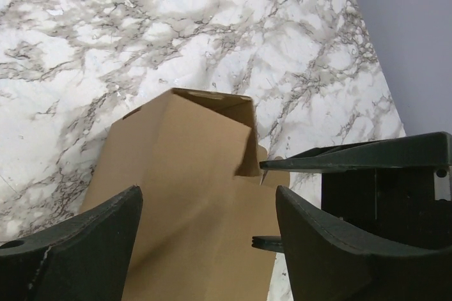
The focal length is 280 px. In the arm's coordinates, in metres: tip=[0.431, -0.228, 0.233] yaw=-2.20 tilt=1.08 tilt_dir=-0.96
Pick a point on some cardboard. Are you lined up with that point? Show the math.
Cardboard: pixel (179, 150)
Spot straight below the gripper: (184, 191)
Error right in the image ≈ -0.005 m
Error up in the image ≈ 0.025 m
Image right, in the arm's axes = (cos(yaw), sin(yaw)) = (cos(-2.20), sin(-2.20)) = (-0.589, -0.808)
Image up, in the arm's axes = (-sin(yaw), cos(yaw)) = (0.808, -0.589)
Move = error right · image right + error up · image up = -0.005 · (-0.589, -0.808) + 0.025 · (0.808, -0.589) = (0.023, -0.011) m
New position = tip + move = (0.431, -0.228) + (0.023, -0.011) = (0.454, -0.239) m
Distance to move = √(0.023² + (-0.011)²) = 0.025 m
Lined up (within 0.02 m)? 0.025 ≥ 0.02, so no
